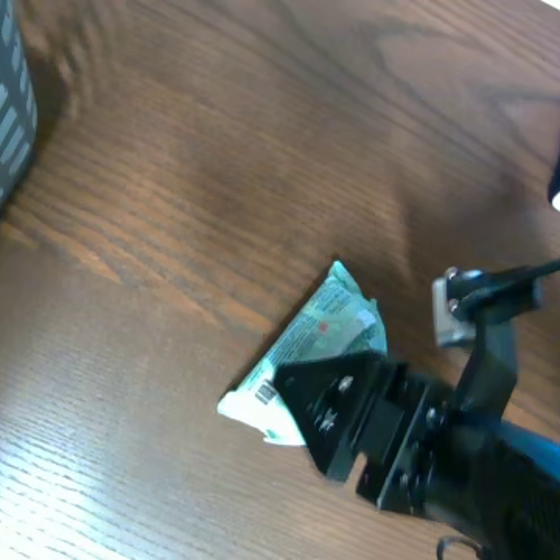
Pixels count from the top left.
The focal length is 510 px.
Relative to the gripper, is the packet @ (327, 325) on the left? Answer yes or no. Answer: No
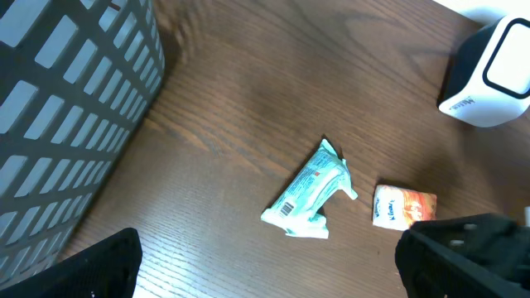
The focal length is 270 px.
Relative to the gripper, is the scanner @ (489, 79) on the left? Answer yes or no. Answer: No
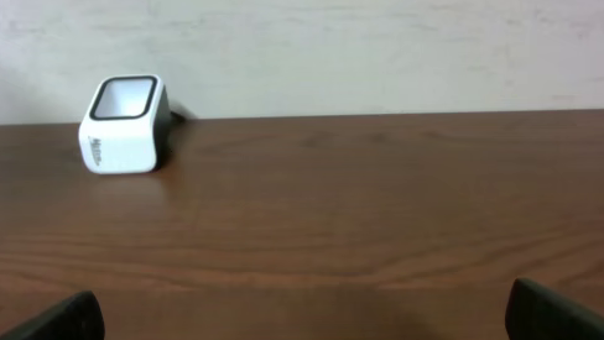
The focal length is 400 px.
Relative to the gripper, is the scanner @ (126, 124) on the left? Answer yes or no. Answer: Yes
